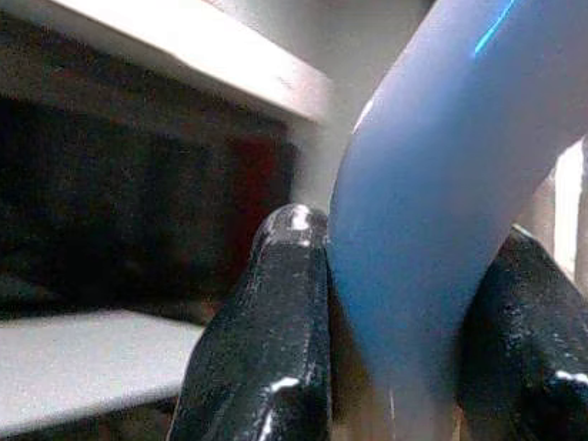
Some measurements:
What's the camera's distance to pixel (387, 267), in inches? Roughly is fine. ~3 inches.
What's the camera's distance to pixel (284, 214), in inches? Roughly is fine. ~3 inches.
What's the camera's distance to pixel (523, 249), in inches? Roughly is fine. ~3 inches.
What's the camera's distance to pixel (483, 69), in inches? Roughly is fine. ~2 inches.
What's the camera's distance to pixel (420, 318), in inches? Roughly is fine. ~3 inches.
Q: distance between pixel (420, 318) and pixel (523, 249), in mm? ~16 millimeters.
